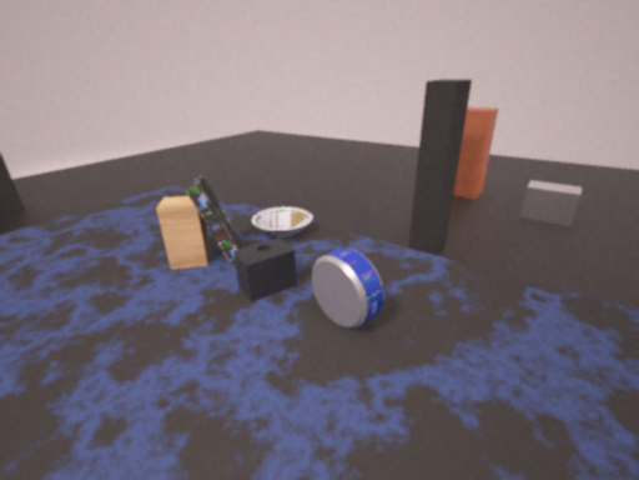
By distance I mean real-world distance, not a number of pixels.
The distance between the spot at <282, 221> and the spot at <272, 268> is 222mm.
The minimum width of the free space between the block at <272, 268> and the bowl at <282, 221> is 83mm.
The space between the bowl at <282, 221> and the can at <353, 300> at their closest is 163mm.
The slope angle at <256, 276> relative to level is 90 deg.
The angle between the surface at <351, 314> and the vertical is 0 deg.
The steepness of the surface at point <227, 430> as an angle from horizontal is 0 deg.
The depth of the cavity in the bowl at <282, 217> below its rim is 25mm.
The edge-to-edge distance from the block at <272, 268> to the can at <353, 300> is 50mm.
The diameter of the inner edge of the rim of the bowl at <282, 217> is 99mm.
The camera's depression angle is 26 deg.
